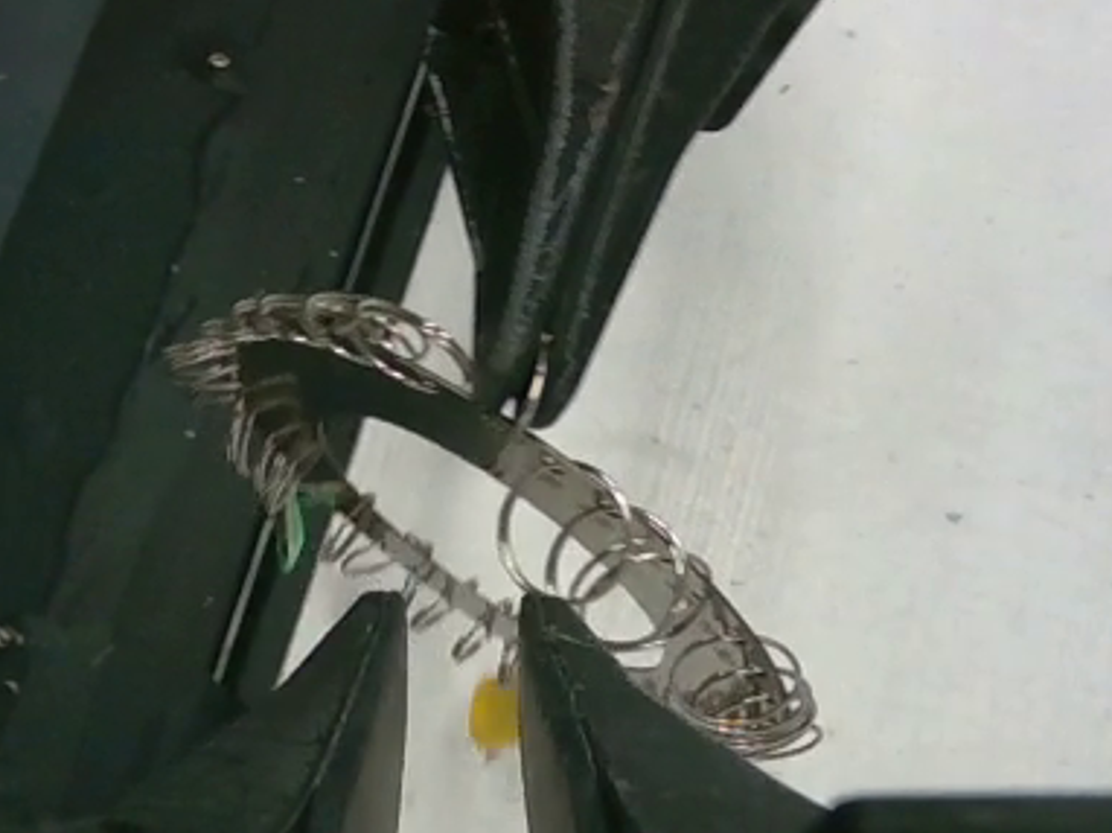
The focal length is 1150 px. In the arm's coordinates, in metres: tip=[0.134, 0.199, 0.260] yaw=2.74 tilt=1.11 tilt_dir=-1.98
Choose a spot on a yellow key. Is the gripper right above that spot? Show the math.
Yellow key: at (496, 700)
Where the gripper would land: (465, 708)
Offset right in the image ≈ 0.011 m
Offset up in the image ≈ 0.002 m
Image right, in the arm's axes = (cos(yaw), sin(yaw)) = (cos(2.74), sin(2.74)) = (-0.920, 0.391)
Image up, in the arm's axes = (-sin(yaw), cos(yaw)) = (-0.391, -0.920)
Move = offset right · image right + offset up · image up = 0.011 · (-0.920, 0.391) + 0.002 · (-0.391, -0.920) = (-0.011, 0.002) m
New position = tip + move = (0.134, 0.199) + (-0.011, 0.002) = (0.123, 0.201) m
Distance to move = √((-0.011)² + 0.002²) = 0.011 m
Lined up (within 0.02 m)? 0.011 < 0.02, so yes
